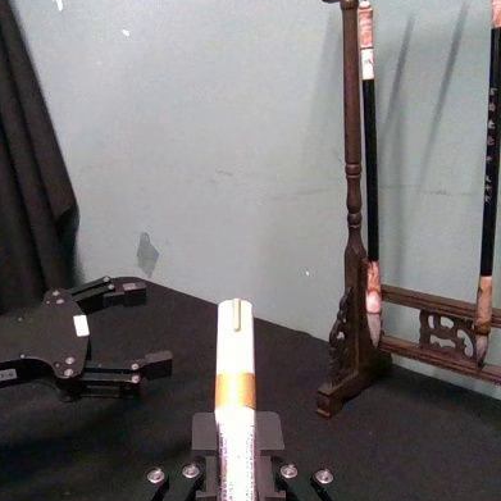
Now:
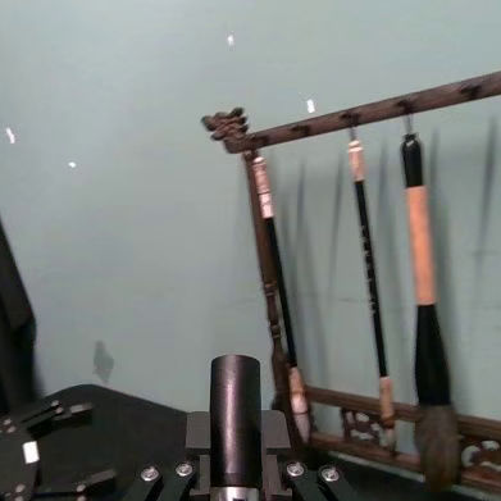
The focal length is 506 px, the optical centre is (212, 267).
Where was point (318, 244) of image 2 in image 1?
[414, 124]
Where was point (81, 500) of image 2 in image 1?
[135, 379]
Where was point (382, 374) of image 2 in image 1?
[484, 273]
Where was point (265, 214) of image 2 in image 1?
[364, 75]
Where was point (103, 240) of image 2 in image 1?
[155, 121]
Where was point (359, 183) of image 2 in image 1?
[499, 31]
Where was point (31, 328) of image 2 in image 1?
[74, 217]
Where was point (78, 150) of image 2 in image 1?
[134, 15]
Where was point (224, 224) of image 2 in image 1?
[299, 101]
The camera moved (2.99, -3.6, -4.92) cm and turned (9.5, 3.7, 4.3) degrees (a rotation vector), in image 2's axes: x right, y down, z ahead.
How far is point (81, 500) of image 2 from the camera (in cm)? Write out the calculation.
In image 1: (135, 379)
Lens distortion: small
Without the rotation = (135, 379) rotated by (-9.5, -3.7, -4.3) degrees = (109, 480)
Disparity in x = 109 - 81 = 28 px
Pixels from centre = 109 - 212 = -103 px
Depth = (focal length * move right - pixels from centre * move ahead) / disparity = (506 * 2.99 - (-103) * (-4.92)) / 28 = (1512.94 - 506.76) / 28 = 1006.18 / 28 = 35.9 cm
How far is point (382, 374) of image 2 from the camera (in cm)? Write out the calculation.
In image 1: (484, 273)
Lens distortion: small
Without the rotation = (484, 273) rotated by (-9.5, -3.7, -4.3) degrees = (449, 337)
Disparity in x = 449 - 382 = 67 px
Pixels from centre = 449 - 212 = 237 px
Depth = (focal length * move right - pixels from centre * move ahead) / disparity = (506 * 2.99 - 237 * (-4.92)) / 67 = (1512.94 - (-1166.04)) / 67 = 2678.98 / 67 = 40.0 cm
